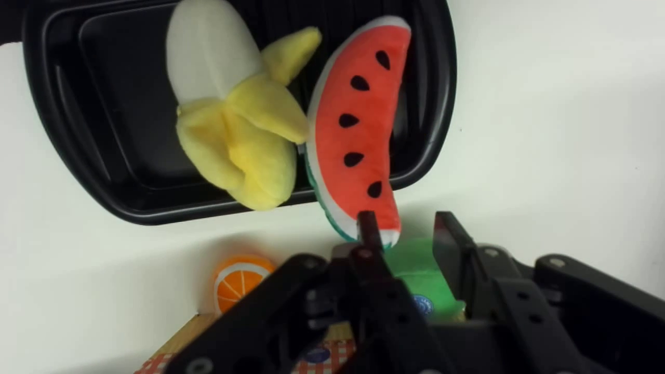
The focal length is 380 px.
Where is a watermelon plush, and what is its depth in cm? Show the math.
Pixel: (356, 89)
Edge pixels: (310, 127), (391, 132)
Apparent size = sqrt((391 - 310)^2 + (132 - 127)^2) = 81 px
Real size ≈ 4.4 cm
Distance = focal length * real size / apparent size = 380 * 4.4 / 81 = 20.6 cm
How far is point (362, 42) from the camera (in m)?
0.20
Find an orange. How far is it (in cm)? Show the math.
Pixel: (245, 269)
Edge pixels: (213, 296), (259, 257)
Apparent size = sqrt((259 - 213)^2 + (296 - 257)^2) = 60 px
Real size ≈ 4.4 cm
Distance = focal length * real size / apparent size = 380 * 4.4 / 60 = 27.9 cm
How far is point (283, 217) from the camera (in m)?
0.30
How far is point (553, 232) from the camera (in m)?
0.32
